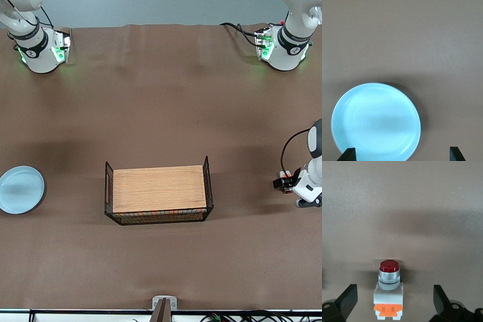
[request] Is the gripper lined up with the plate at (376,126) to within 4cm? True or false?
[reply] False.
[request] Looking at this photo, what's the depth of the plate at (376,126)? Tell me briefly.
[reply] Depth: 34.1cm.
